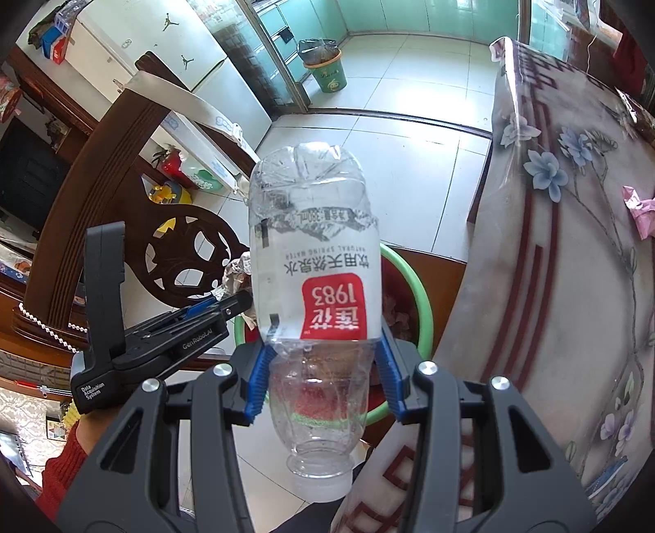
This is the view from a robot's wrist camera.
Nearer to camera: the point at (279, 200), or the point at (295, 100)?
the point at (279, 200)

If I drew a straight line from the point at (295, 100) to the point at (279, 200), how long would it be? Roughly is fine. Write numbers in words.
one hundred sixty-six centimetres

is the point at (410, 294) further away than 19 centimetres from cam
yes

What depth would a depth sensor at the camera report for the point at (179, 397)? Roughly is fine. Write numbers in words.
six centimetres

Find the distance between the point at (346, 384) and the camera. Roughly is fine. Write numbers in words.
nine centimetres

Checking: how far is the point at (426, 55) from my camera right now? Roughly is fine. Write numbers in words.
one hundred thirty-eight centimetres

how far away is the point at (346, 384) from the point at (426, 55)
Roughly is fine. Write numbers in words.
two hundred twenty-two centimetres

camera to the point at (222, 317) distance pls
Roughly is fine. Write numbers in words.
sixteen centimetres

